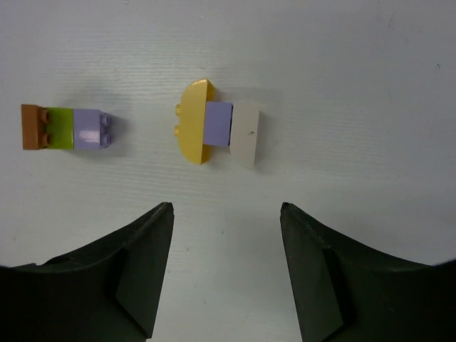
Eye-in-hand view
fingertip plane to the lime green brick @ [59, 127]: 7.6cm.
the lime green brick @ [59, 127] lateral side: Left.
